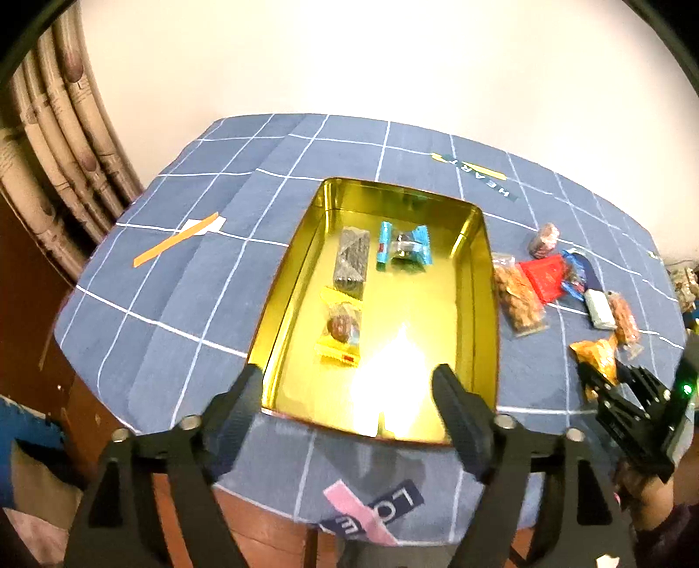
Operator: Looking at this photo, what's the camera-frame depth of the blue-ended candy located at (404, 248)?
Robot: 0.254 meters.
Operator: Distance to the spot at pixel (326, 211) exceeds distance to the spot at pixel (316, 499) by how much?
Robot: 0.135 meters.
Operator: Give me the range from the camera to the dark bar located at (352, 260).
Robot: 0.228 meters.
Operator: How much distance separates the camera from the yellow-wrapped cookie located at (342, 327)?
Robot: 0.207 meters.
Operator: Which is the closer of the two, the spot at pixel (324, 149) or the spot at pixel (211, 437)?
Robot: The spot at pixel (211, 437).
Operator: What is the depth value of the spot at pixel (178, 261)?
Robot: 0.274 meters.
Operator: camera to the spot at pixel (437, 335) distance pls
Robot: 0.233 meters.
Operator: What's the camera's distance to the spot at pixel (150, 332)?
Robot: 0.227 meters.
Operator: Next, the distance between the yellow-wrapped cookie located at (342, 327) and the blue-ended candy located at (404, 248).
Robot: 0.103 meters.
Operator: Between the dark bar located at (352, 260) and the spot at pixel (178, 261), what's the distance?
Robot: 0.211 meters.
